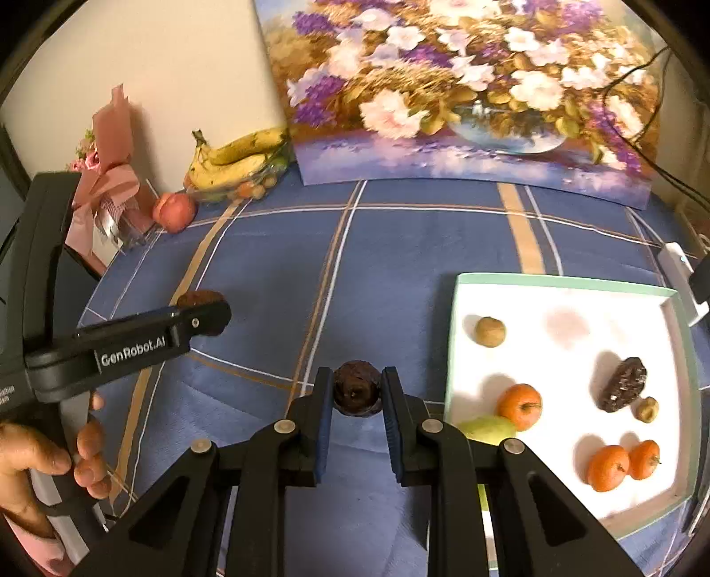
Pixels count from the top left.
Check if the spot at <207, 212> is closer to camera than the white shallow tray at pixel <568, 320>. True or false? False
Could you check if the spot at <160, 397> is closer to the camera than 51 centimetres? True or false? True
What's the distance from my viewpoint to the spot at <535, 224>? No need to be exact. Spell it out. Twenty-six centimetres
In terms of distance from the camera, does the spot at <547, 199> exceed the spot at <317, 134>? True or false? False
